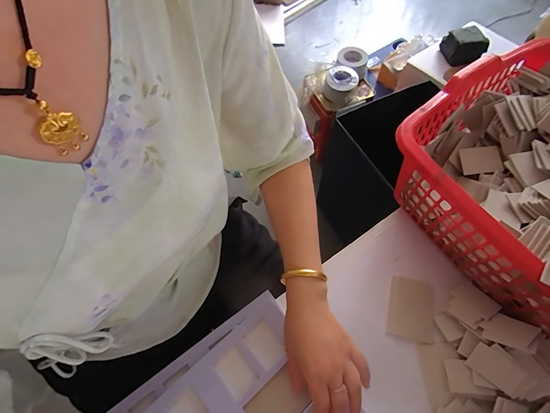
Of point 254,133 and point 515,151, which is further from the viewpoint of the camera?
point 515,151

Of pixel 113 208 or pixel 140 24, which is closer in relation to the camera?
pixel 140 24

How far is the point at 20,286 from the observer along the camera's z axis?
178 millimetres

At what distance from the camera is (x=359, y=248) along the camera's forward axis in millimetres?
489

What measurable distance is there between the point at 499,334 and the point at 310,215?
28.7cm

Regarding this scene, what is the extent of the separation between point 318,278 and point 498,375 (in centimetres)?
26.0

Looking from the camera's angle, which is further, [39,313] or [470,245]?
[470,245]

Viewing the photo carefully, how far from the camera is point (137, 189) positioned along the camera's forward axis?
218mm

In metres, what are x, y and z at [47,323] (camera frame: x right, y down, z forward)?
(-0.161, 0.083, 0.203)

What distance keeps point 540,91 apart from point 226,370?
62.1 centimetres

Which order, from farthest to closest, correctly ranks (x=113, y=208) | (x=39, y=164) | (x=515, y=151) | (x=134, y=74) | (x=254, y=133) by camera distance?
(x=515, y=151) > (x=254, y=133) > (x=113, y=208) > (x=134, y=74) > (x=39, y=164)

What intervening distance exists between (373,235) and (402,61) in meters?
1.285

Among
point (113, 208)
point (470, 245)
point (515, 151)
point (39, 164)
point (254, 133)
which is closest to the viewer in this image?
point (39, 164)

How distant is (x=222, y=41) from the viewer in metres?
0.233

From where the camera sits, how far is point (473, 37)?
3.710ft

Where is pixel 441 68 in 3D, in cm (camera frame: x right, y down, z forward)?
(67.1, -55.4, 115.4)

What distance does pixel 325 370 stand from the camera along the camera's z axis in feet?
1.075

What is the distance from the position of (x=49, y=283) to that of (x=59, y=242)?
2.8cm

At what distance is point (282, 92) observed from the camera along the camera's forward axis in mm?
323

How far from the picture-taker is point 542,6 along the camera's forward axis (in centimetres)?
189.8

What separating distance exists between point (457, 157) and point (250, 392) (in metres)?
0.466

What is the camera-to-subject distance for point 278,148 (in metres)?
0.362

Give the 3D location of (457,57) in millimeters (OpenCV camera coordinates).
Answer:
(710, -579, 1114)
